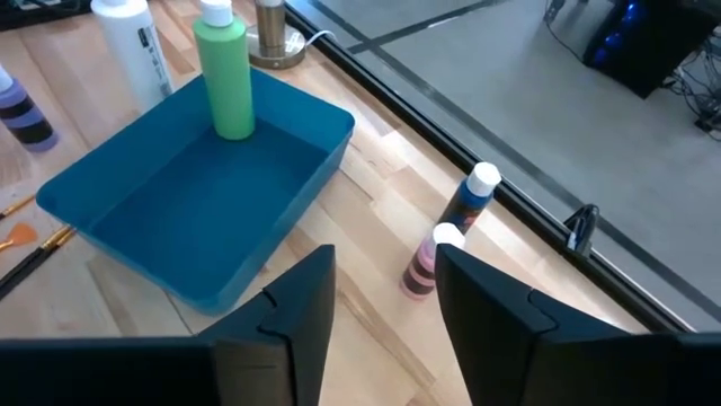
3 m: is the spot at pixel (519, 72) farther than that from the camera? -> No.
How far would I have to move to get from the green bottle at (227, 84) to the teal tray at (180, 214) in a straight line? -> 0.146 m.
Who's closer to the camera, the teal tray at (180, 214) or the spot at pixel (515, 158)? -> The teal tray at (180, 214).
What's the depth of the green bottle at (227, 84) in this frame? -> 0.389 m.
